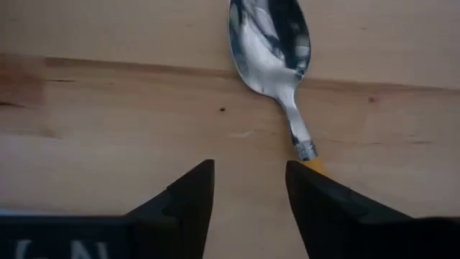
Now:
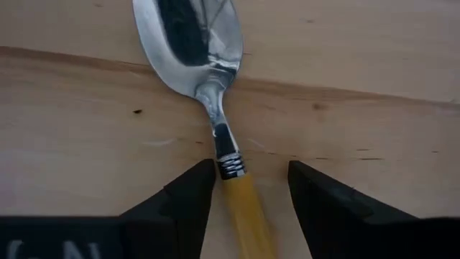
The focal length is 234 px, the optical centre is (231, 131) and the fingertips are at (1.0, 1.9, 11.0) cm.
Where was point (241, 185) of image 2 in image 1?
[313, 166]
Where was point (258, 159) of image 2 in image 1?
[324, 145]
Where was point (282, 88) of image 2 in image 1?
[341, 85]
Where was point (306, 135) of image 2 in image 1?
[363, 124]
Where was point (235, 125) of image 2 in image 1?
[305, 118]
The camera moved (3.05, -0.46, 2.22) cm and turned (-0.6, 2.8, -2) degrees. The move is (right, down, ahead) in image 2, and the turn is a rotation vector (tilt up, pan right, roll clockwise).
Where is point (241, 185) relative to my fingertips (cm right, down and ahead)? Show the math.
In image 1: (313, 166)
Lens distortion: small
Without the rotation = (313, 166) rotated by (0.6, -2.8, 2) degrees = (299, 166)
Shift in x = 299 - 241 = 58 px
Pixels from centre = 299 - 231 = 68 px
Depth = (focal length × move right - pixels from centre × move ahead) / shift = (234 × 3.05 - 68 × 2.22) / 58 = (713.7 - 150.96) / 58 = 562.74 / 58 = 9.7 cm
Right of the camera = (x - centre x) × depth / focal length = (241 - 231) × 9.7 / 234 = 0.4 cm
Down from the camera = (y - centre y) × depth / focal length = (185 - 131) × 9.7 / 234 = 2.2 cm
From the fingertips = (right, down, depth) - fingertips = (0.4, 2.2, 9.7) - (1.0, 1.9, 11.0) = (-0.6, 0.3, -1.3) cm
Is that point where the fingertips would close? yes
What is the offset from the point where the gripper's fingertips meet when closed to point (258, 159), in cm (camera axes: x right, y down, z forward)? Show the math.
In image 1: (324, 145)
Lens distortion: small
Without the rotation = (324, 145) rotated by (0.6, -2.8, 2) degrees = (310, 145)
Shift in x = 310 - 258 = 52 px
Pixels from centre = 310 - 231 = 79 px
Depth = (focal length × move right - pixels from centre × move ahead) / shift = (234 × 3.05 - 79 × 2.22) / 52 = (713.7 - 175.38) / 52 = 538.32 / 52 = 10.4 cm
Right of the camera = (x - centre x) × depth / focal length = (258 - 231) × 10.4 / 234 = 1.2 cm
Down from the camera = (y - centre y) × depth / focal length = (159 - 131) × 10.4 / 234 = 1.2 cm
From the fingertips = (right, down, depth) - fingertips = (1.2, 1.2, 10.4) - (1.0, 1.9, 11.0) = (0.2, -0.7, -0.6) cm
Is that point where the fingertips would close? yes
